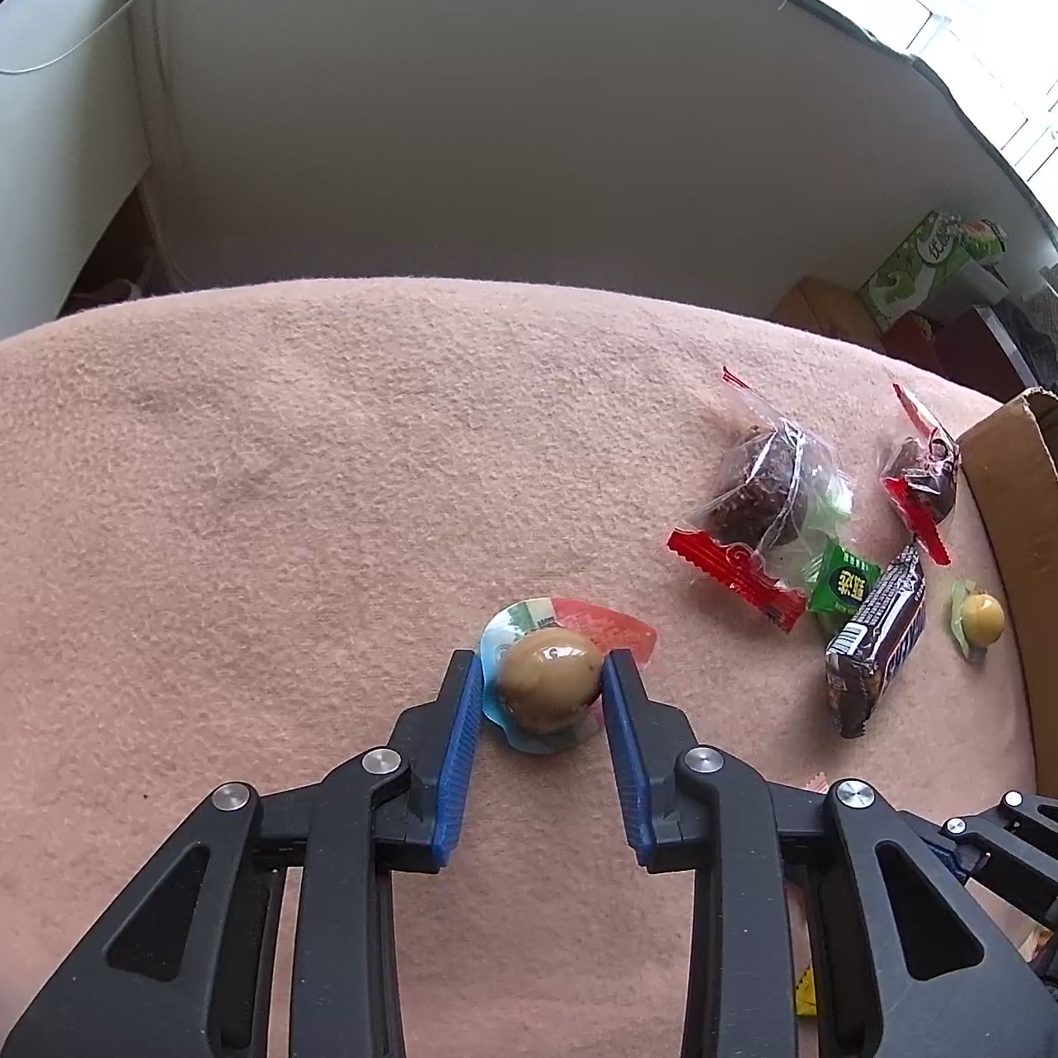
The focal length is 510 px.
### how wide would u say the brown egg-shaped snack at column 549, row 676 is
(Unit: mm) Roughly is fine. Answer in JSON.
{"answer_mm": 23}

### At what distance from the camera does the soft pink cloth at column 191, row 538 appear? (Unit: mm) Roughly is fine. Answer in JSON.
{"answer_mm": 120}

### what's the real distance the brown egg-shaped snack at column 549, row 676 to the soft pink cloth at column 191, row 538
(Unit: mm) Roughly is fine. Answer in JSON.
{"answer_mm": 107}

